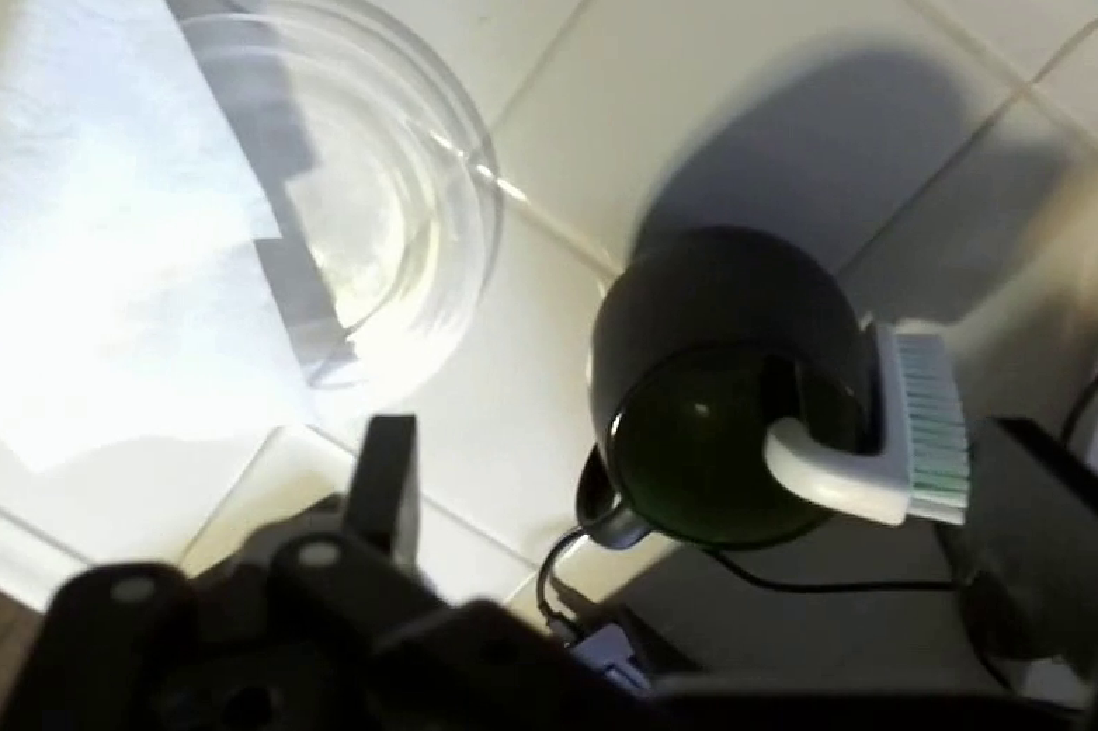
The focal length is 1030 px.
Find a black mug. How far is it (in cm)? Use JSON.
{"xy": [732, 348], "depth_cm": 33.9}
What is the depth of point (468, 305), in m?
0.456
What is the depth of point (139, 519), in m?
0.538
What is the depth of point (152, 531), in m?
0.541
